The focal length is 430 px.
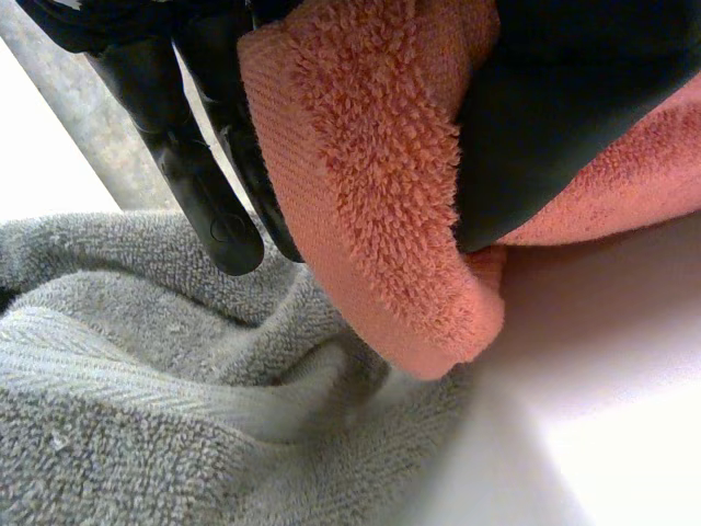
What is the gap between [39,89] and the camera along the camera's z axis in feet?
1.784

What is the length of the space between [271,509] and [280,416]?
2.8cm

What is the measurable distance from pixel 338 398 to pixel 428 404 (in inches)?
1.58

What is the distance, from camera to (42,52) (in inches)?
20.85

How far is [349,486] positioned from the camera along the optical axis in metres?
0.149

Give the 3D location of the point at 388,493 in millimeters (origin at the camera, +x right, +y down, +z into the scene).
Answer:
(13, 81, 152)

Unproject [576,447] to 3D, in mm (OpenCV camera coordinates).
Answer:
(82, 66, 156)

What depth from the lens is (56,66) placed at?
53.7 centimetres

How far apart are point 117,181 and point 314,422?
0.558 metres

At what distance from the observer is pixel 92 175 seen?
0.585 m

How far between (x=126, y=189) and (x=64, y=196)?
0.077 m

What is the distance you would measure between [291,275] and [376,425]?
0.229 ft

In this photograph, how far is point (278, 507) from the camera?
137mm

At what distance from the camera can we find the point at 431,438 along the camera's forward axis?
0.172m

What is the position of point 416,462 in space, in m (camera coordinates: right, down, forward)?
(0.025, 0.075, 0.163)

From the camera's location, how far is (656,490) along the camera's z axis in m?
0.133

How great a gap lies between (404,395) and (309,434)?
0.164 feet

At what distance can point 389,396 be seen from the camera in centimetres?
18.9
